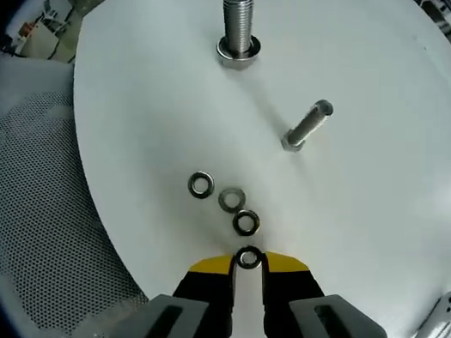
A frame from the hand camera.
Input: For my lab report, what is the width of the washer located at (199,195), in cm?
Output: 1.9 cm.
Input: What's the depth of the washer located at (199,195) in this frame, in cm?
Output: 13.0 cm.
